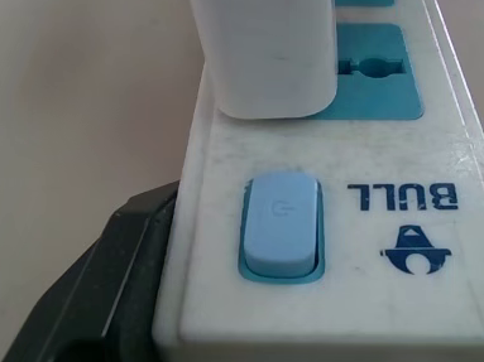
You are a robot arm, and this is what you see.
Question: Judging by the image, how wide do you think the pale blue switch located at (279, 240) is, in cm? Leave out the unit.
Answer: 1.1

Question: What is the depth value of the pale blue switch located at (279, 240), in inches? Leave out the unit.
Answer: 3.0

